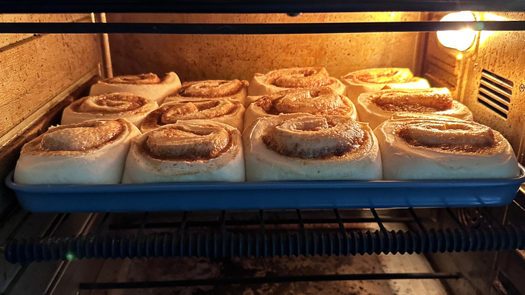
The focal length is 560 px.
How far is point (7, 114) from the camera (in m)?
0.417
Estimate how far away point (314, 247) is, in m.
0.367
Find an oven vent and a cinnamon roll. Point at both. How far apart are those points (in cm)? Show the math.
Oven vent: pixel (495, 92), depth: about 46.1 cm
Cinnamon roll: pixel (444, 151), depth: about 39.1 cm
Offset across the image: about 8.1 cm
Depth offset = 46.1 - 39.1 = 7.0 cm
Straight-line distance = sqrt(offset across the image^2 + depth offset^2) = sqrt(8.1^2 + 7.0^2) = 10.7 cm
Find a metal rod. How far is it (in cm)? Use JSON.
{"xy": [272, 281], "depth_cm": 45.4}
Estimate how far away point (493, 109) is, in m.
0.462
